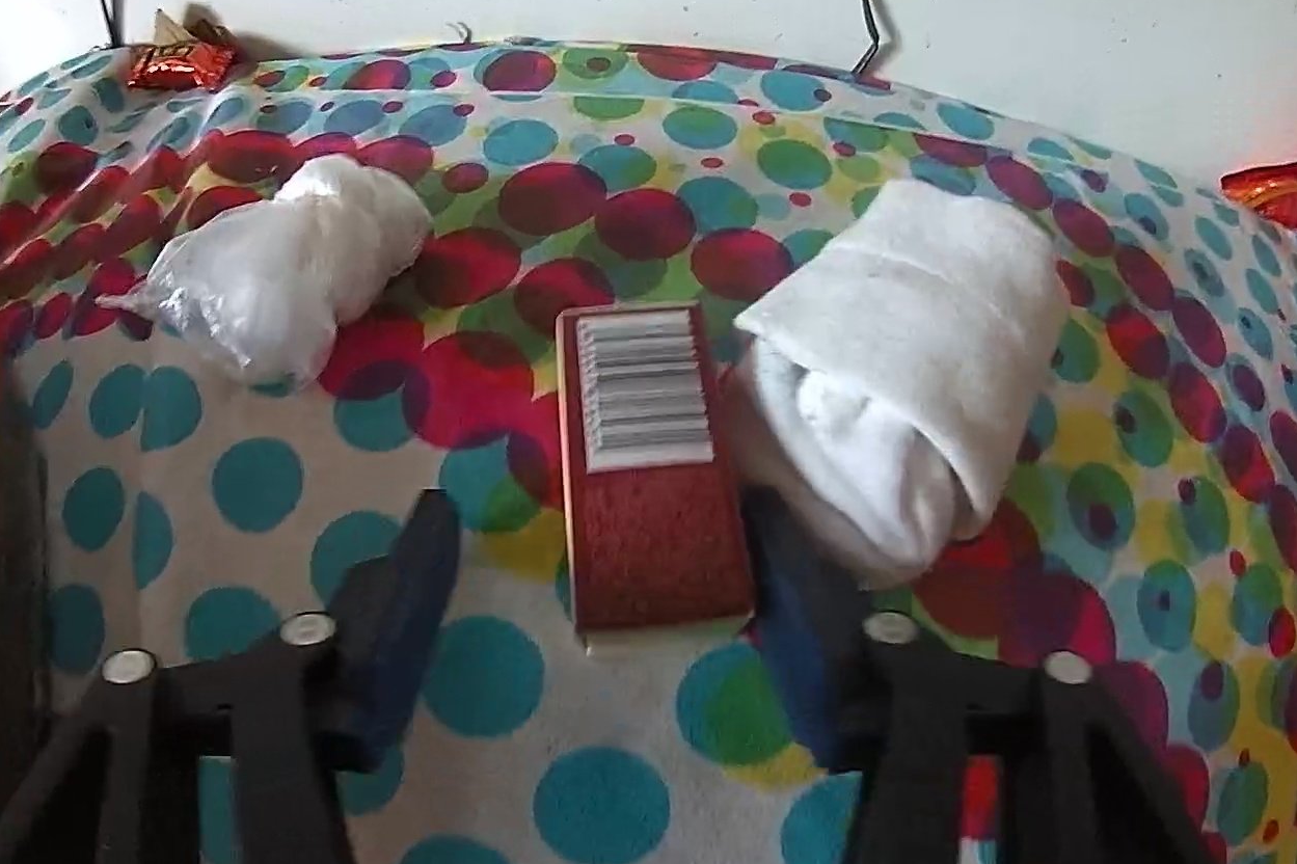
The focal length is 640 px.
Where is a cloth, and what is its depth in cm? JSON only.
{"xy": [265, 480], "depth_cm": 13.5}
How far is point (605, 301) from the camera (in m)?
0.162
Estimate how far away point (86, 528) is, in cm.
12.5
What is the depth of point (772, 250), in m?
0.171
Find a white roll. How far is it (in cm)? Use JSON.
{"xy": [898, 366], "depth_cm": 9.6}
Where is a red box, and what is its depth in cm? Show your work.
Pixel: (649, 469)
Opposite edges: (562, 475), (728, 463)
Apparent span = √((728 - 562)² + (475 - 463)²) = 166 px
Real span ≈ 2.8 cm
Distance from the camera = focal length · real span / apparent span = 640 · 2.8 / 166 = 10.8 cm
